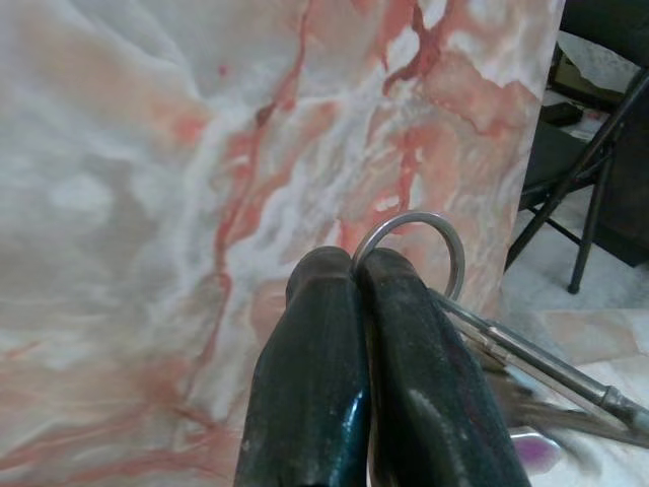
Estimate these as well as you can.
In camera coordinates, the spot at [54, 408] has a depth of 0.24 meters.
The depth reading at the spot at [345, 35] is 0.22 meters.
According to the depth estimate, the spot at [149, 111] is 0.19 meters from the camera.
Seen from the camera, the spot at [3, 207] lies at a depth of 0.17 meters.
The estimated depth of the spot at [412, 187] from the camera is 0.32 meters.
